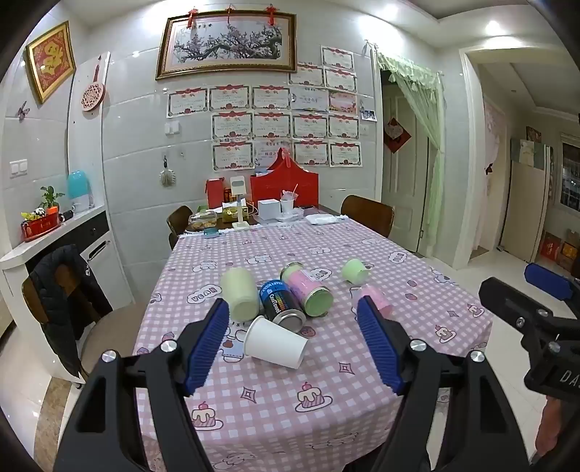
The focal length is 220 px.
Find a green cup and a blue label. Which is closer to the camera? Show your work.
Green cup: pixel (355, 272), depth ~ 52.9 cm
Blue label: pixel (274, 285), depth ~ 44.4 cm
Comparison: 44.4 < 52.9
Answer: blue label
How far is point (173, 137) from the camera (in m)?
1.184
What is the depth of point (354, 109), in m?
1.459
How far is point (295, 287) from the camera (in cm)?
46.4
